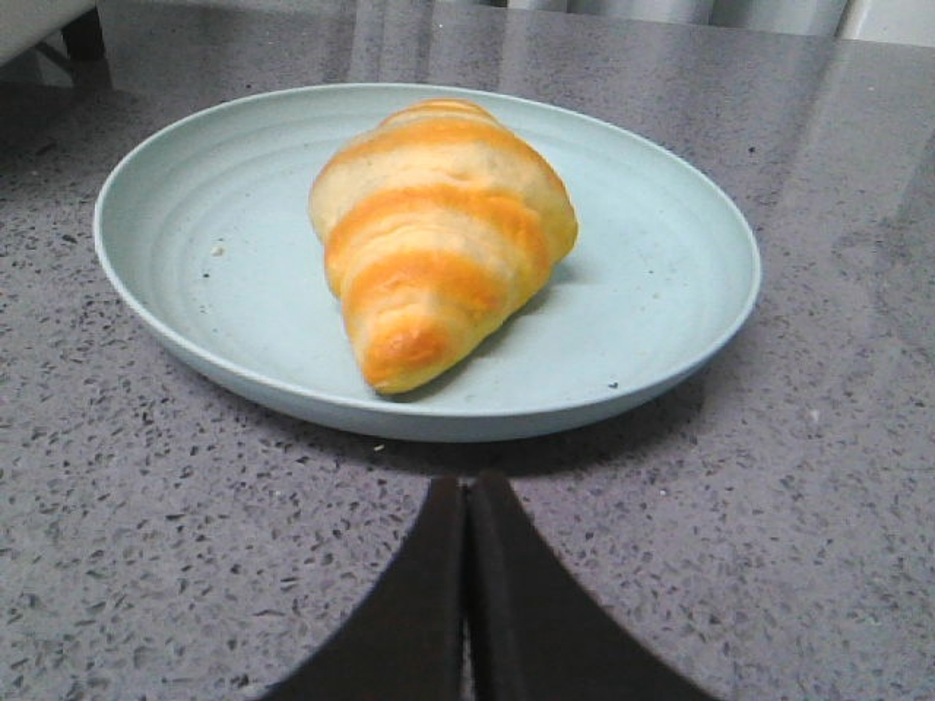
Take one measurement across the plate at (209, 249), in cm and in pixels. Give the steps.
Actual size ≈ 17.9 cm
Opposite edges: (95, 235), (756, 290)
Size in pixels = √((756 − 95)² + (290 − 235)²) = 663 px
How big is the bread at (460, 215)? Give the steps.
Actual size ≈ 7.4 cm
Opposite edges: (335, 294), (546, 162)
Size in pixels = √((546 − 335)² + (294 − 162)²) = 249 px
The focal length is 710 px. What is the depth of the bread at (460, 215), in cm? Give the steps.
Depth = focal length × actual size / size in pixels = 710 × 7.4 / 249 = 21.1 cm
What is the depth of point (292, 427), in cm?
18.2
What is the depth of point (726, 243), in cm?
23.5
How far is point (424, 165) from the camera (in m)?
0.203
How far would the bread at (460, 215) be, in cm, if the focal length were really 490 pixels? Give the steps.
Depth = focal length × actual size / size in pixels = 490 × 7.4 / 249 = 14.6 cm
